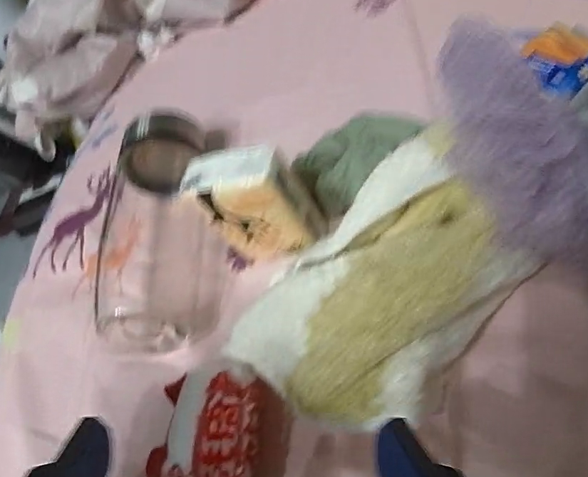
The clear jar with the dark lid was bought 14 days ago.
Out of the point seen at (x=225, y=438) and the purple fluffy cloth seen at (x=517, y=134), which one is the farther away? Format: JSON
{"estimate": "point seen at (x=225, y=438)"}
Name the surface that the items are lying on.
A pink cloth with animal prints
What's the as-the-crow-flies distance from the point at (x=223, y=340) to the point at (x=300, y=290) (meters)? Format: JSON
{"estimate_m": 0.078}
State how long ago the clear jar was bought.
14 days ago
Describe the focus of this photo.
The photo is blurry, with soft edges and little fine detail.
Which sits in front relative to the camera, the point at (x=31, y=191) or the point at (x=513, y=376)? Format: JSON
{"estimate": "point at (x=513, y=376)"}
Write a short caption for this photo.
Assorted household items on a bed-like pink cloth
